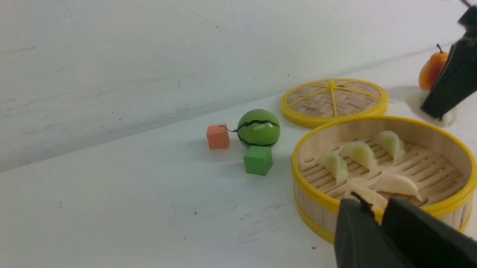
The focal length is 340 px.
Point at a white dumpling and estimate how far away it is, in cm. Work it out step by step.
Pixel: (333, 163)
Edge pixels: (329, 171), (343, 159)
Apparent size = √((343 − 329)² + (171 − 159)²) = 18 px
Actual size ≈ 2.5 cm
Distance from the camera = focal length × actual size / apparent size = 340 × 2.5 / 18 = 47.2 cm
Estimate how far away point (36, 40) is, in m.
0.61
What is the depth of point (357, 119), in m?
0.52
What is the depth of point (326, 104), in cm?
66.0
